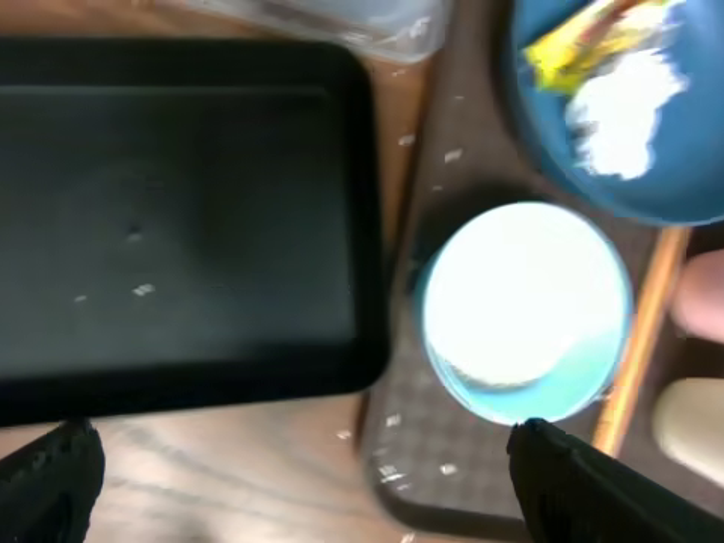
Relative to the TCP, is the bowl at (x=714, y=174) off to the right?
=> yep
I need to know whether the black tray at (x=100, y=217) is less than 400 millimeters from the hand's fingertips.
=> yep
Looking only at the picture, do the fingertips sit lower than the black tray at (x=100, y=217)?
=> yep
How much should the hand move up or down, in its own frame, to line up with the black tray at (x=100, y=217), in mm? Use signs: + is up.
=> -21
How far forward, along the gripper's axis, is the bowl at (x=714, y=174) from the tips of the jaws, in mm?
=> 234
